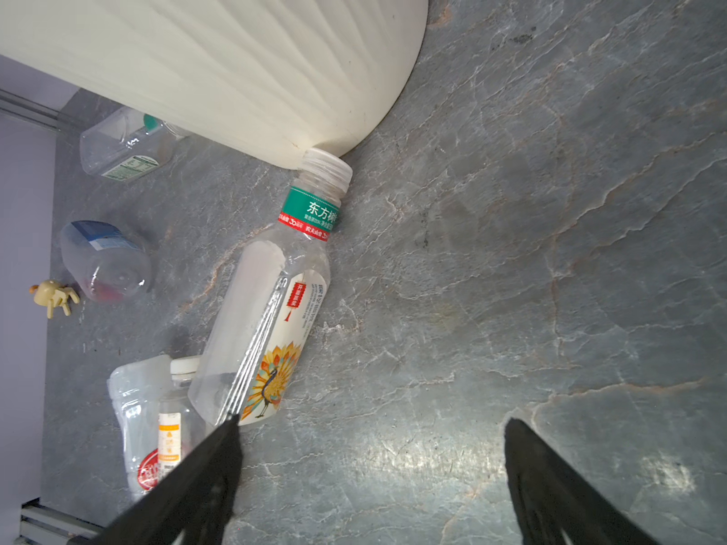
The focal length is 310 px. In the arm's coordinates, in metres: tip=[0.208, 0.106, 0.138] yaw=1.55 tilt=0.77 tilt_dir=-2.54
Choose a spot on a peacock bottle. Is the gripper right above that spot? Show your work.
Peacock bottle: at (270, 306)
Spot straight below the gripper: (464, 365)
Gap right in the picture ≈ -0.120 m
Gap up in the picture ≈ 0.039 m
Picture right, in the arm's axes = (cos(yaw), sin(yaw)) = (cos(1.55), sin(1.55)) = (0.021, 1.000)
Picture up, in the arm's axes = (-sin(yaw), cos(yaw)) = (-1.000, 0.021)
Move = gap right · picture right + gap up · picture up = -0.120 · (0.021, 1.000) + 0.039 · (-1.000, 0.021) = (-0.042, -0.119) m
Target = tip + move = (0.208, 0.106) + (-0.042, -0.119) = (0.166, -0.013) m
Length of the move = √((-0.042)² + (-0.119)²) = 0.126 m
Lined up (within 0.02 m)? 0.126 ≥ 0.02, so no
